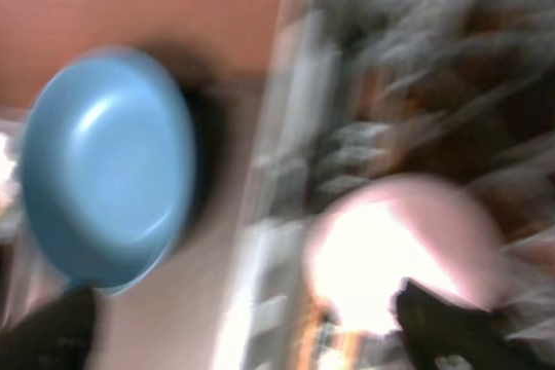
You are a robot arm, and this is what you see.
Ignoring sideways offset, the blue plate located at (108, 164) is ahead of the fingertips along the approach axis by 23.2 cm.
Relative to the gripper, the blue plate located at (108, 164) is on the left.
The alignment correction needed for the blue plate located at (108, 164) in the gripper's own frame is 13.2 cm left and 4.8 cm down.
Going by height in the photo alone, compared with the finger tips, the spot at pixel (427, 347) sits lower.
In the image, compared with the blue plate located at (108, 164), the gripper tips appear lower.
